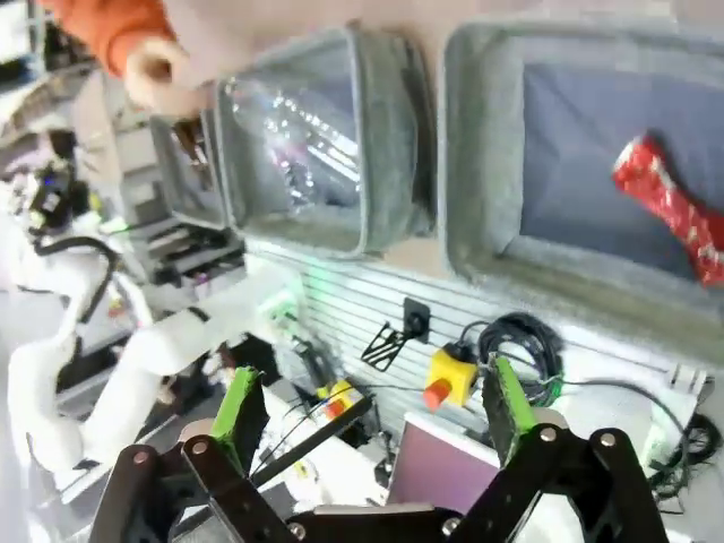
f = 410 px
checking depth order, point (289, 178) or the red can at (674, 210) nearer the camera? -> red can at (674, 210)
What distance is the basket at (474, 169) from the camera at in cm? -> 35.9
Could you estimate how far point (684, 466) is from the camera in cm? -> 42.1
Not the pixel distance, the real one: how far is point (684, 466) from the red can at (674, 210) in cm? -> 44.6
Does point (33, 161) lie beyond 190 centimeters of the camera? True or false? -> true
Which lies at the greater depth: point (430, 417) or point (337, 103)? -> point (430, 417)
So how far is the basket at (474, 169) from point (289, 178) in cm? -> 30.4
Q: distance between point (326, 464) and point (337, 103) in cm? -> 91.7
